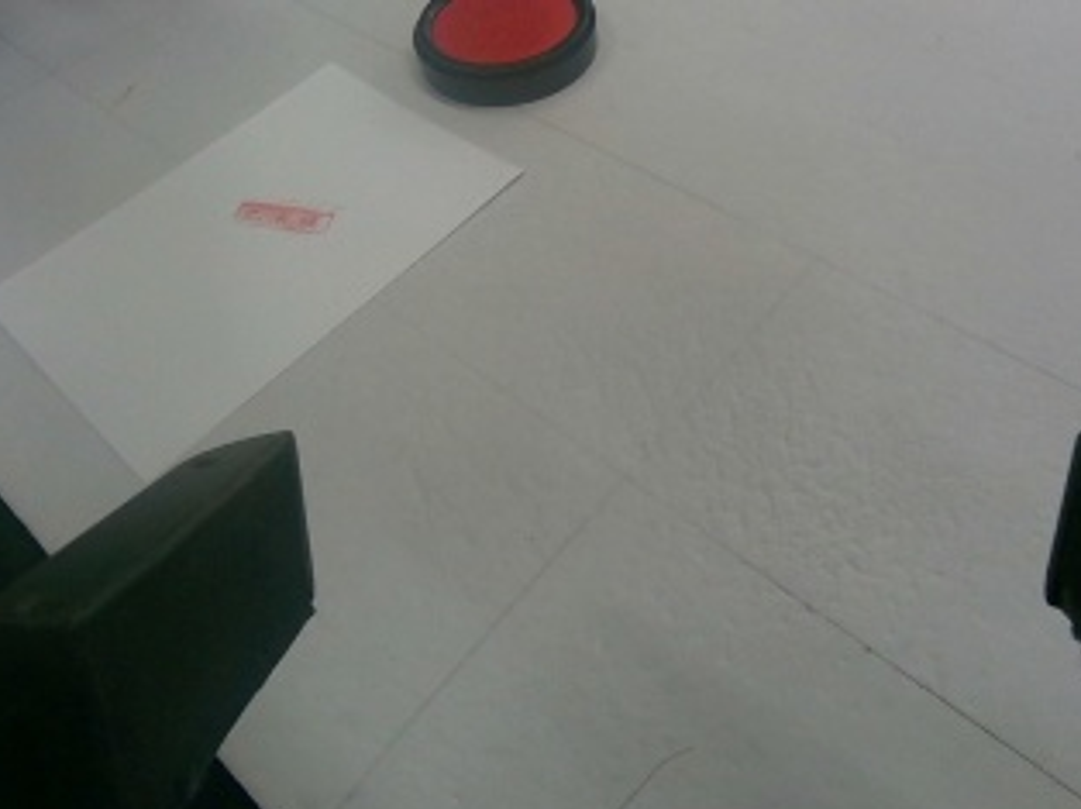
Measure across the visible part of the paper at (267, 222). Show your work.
True span ≈ 14.4 cm
Endpoints: (66, 390), (402, 110)
Span in the image = √((402 - 66)² + (390 - 110)²) = 437 px
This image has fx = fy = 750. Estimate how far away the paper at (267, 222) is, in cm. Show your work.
Depth = focal length × true span / span in the image = 750 × 14.4 / 437 = 24.7 cm
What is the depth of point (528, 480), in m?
0.19
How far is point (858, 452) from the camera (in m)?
0.19
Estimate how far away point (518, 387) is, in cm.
20.8
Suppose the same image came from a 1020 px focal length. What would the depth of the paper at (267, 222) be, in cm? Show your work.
Depth = focal length × true span / span in the image = 1020 × 14.4 / 437 = 33.6 cm
